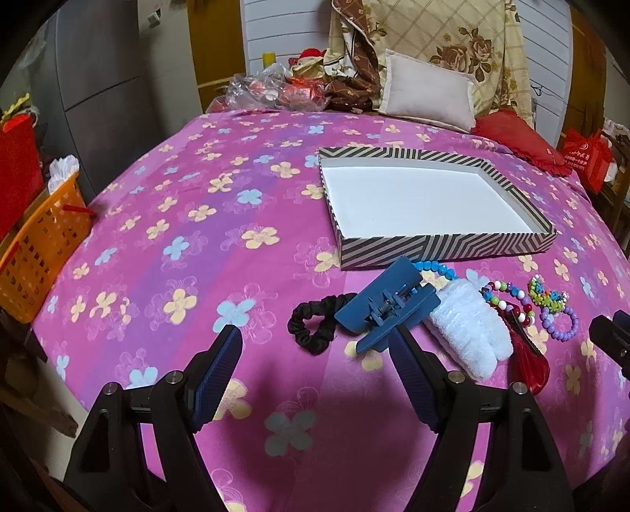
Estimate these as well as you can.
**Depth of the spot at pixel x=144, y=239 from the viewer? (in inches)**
Approx. 11.0 in.

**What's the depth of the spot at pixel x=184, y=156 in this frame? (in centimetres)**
Approx. 47.9 cm.

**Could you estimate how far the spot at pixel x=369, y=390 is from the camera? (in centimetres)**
Approx. 15.6 cm.

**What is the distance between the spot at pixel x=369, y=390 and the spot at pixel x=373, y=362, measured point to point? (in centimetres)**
Approx. 2.3 cm.

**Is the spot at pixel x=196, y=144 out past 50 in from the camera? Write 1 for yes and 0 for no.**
0

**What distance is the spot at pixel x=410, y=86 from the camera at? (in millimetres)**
Approx. 710 mm.

